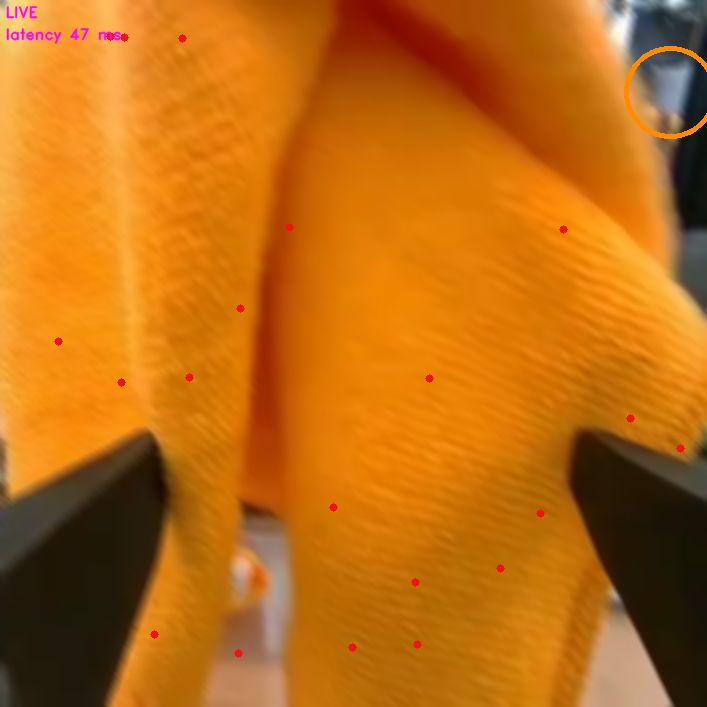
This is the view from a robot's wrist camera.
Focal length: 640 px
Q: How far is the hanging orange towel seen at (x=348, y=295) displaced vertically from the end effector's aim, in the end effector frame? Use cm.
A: up 2.9 centimetres
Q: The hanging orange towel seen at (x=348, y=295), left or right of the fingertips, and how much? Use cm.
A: left 0.4 centimetres
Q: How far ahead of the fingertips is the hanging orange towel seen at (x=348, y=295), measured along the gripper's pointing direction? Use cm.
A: about 0.9 centimetres
